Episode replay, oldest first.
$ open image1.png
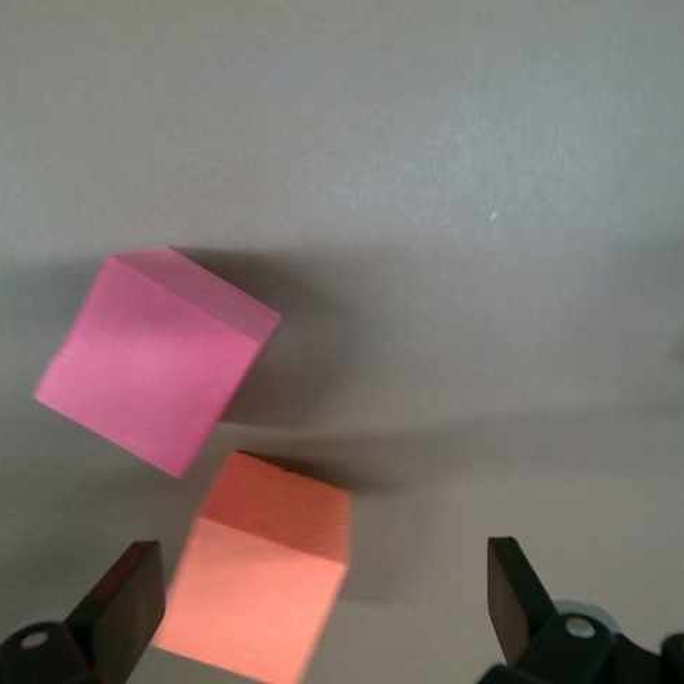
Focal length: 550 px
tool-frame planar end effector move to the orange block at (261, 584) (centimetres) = left: 2.8 / down: 4.0
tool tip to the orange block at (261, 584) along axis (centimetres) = 4.6
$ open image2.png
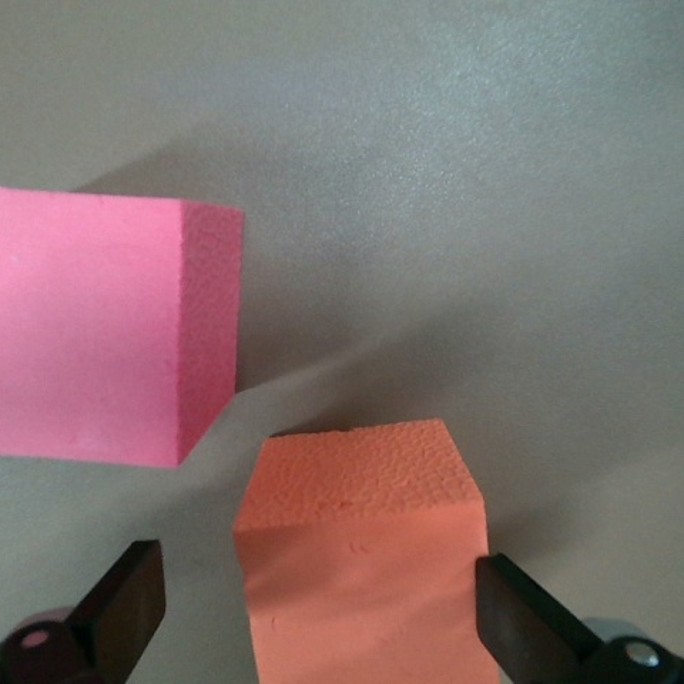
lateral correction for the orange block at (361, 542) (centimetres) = right: 1.0
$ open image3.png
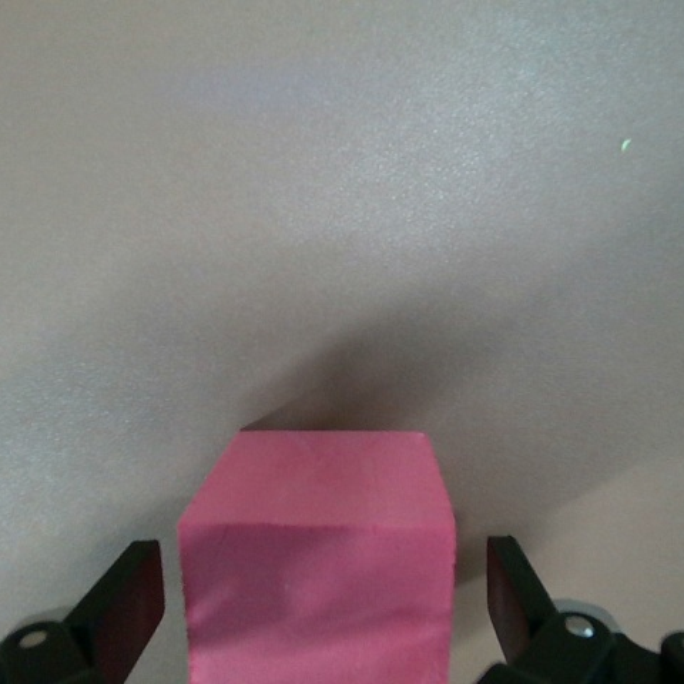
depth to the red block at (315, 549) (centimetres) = 11.7
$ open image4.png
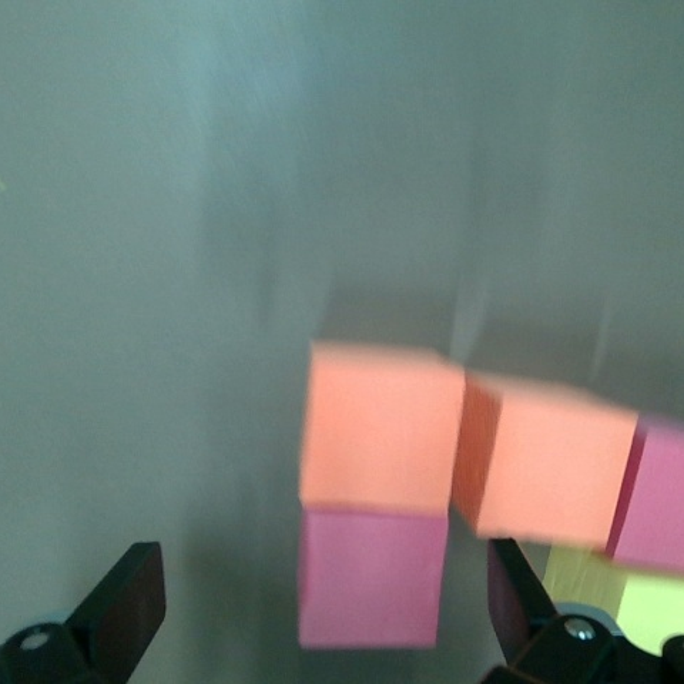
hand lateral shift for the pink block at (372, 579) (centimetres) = right: 1.5
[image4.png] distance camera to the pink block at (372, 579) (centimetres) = 22.0
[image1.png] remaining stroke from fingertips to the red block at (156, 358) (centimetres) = 3.5
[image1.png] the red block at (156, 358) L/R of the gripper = left
